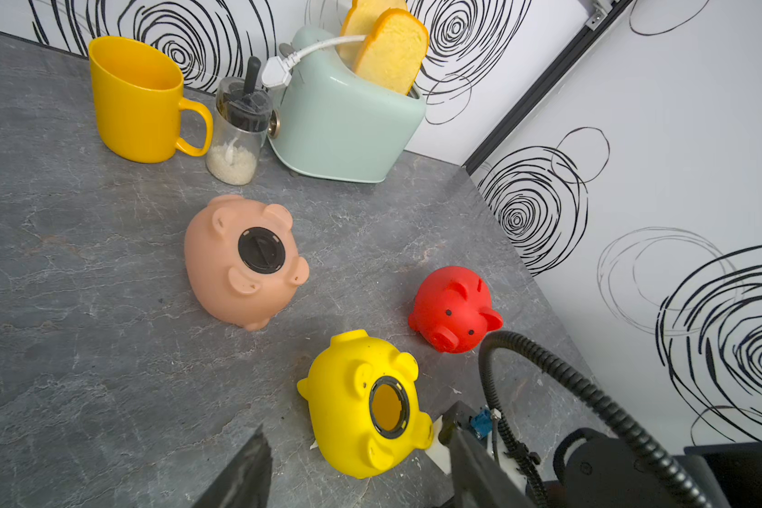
To center on the black plug, the arm must translate left.
To be level with the black plug, the gripper must still advance eight inches.
In the pointing direction, the distance still to close between the jaws and the yellow pig is five inches.
